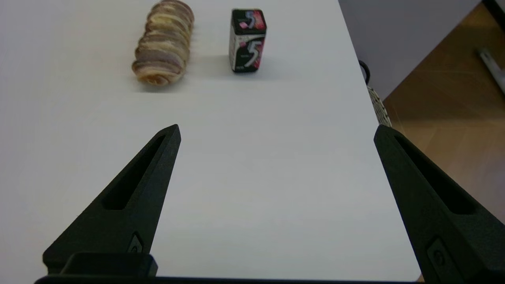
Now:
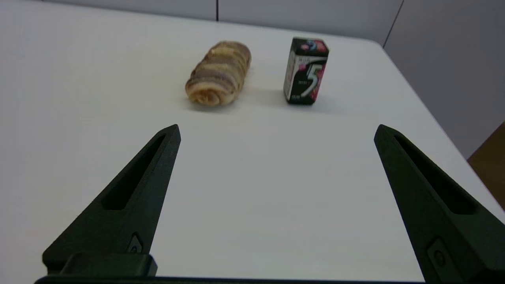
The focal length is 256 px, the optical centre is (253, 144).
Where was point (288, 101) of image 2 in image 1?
[234, 70]
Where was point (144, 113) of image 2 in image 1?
[97, 100]
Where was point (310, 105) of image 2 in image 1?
[254, 72]
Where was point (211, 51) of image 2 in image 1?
[151, 19]
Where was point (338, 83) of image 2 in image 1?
[281, 40]
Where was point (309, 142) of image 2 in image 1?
[252, 116]
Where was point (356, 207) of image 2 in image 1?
[285, 173]
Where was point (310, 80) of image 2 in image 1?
[251, 53]
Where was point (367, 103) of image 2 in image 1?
[306, 63]
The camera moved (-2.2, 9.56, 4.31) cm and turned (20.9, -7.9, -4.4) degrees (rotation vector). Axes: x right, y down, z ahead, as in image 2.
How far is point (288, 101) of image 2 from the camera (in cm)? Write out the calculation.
In image 1: (234, 70)
Lens distortion: small
Without the rotation = (234, 70) rotated by (-20.9, 7.9, 4.4) degrees = (272, 166)
Disparity in y = 166 - 101 = 65 px
Pixels from centre = 166 - 144 = 22 px
Depth = (focal length × move down - pixels from centre × move ahead) / disparity = (256 × 9.56 - 22 × 4.31) / 65 = (2447.36 - 94.82) / 65 = 2352.54 / 65 = 36.2 cm
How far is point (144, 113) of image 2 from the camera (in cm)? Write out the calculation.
In image 1: (97, 100)
Lens distortion: small
Without the rotation = (97, 100) rotated by (-20.9, 7.9, 4.4) degrees = (142, 184)
Disparity in y = 184 - 113 = 71 px
Pixels from centre = 184 - 144 = 40 px
Depth = (focal length × move down - pixels from centre × move ahead) / disparity = (256 × 9.56 - 40 × 4.31) / 71 = (2447.36 - 172.4) / 71 = 2274.96 / 71 = 32.0 cm
